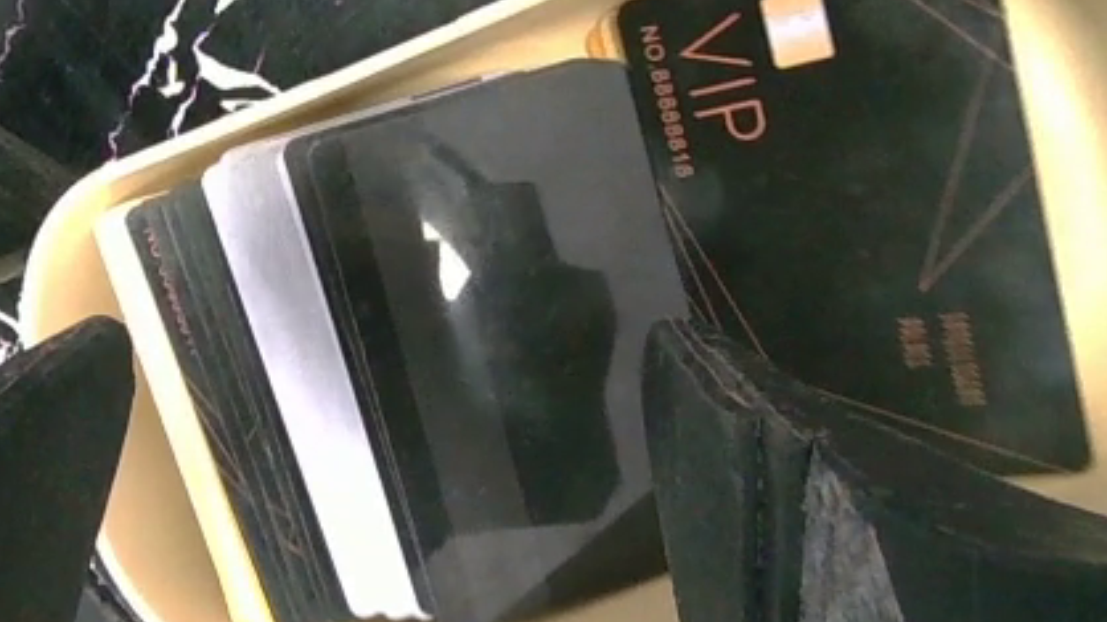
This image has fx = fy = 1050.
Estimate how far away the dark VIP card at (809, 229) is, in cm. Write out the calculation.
True span ≈ 5.2 cm
Edges: (682, 255), (1037, 183)
Span in the image = √((1037 - 682)² + (255 - 183)²) = 362 px
Distance from the camera = focal length · true span / span in the image = 1050 · 5.2 / 362 = 15.1 cm
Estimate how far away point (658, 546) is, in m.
0.167
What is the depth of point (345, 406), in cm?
17.5
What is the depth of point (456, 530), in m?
0.173
